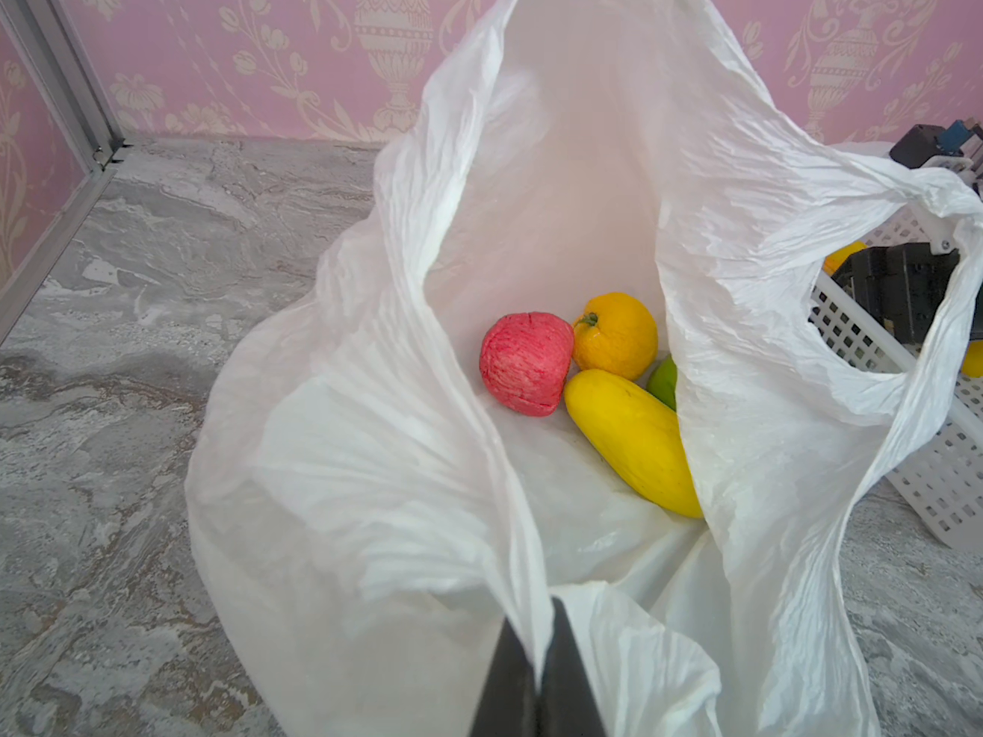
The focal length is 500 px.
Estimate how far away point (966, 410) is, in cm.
28.3
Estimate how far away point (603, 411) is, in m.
0.335
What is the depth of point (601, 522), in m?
0.328
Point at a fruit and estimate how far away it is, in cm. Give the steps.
Location: (526, 346)
Edge pixels: (480, 351), (568, 371)
Apparent size = sqrt((568 - 480)^2 + (371 - 351)^2) = 90 px
Physical size ≈ 6.0 cm
Depth = focal length * physical size / apparent size = 500 * 6.0 / 90 = 33.3 cm
